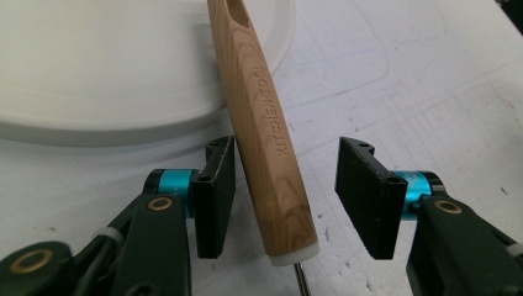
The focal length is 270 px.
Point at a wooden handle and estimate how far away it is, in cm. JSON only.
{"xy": [271, 169], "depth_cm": 8.9}
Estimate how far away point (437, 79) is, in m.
0.23
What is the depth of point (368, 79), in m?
0.19
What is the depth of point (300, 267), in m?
0.11
